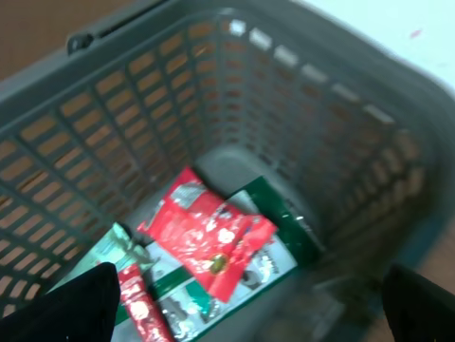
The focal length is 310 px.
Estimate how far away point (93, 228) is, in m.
0.392
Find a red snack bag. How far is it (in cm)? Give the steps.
Position in the image: (213, 237)
Edges: (159, 202), (247, 262)
Size in pixels = √((247 - 159)² + (262 - 202)²) = 107 px
Actual size ≈ 13.9 cm
Depth = focal length × actual size / size in pixels = 310 × 13.9 / 107 = 40.3 cm
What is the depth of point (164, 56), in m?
0.311
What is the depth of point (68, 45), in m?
0.249
